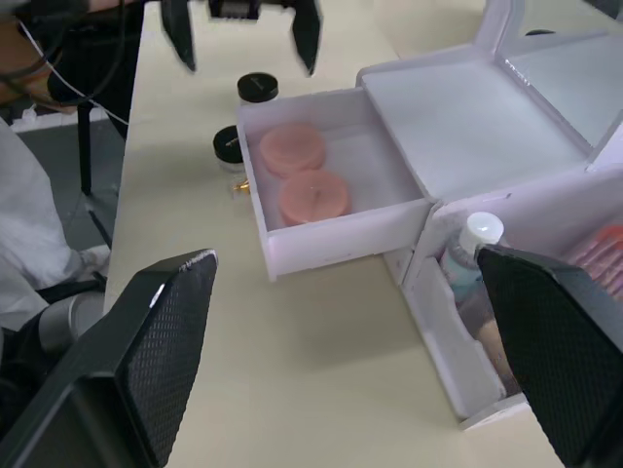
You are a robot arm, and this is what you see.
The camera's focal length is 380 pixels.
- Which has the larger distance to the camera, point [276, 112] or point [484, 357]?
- point [276, 112]
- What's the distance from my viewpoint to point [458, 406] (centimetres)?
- 26.5cm
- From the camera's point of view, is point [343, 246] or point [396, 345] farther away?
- point [396, 345]
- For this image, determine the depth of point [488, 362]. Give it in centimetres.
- 23.2cm
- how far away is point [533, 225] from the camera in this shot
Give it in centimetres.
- 28.9cm
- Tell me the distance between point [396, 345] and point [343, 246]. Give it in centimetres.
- 10.3cm
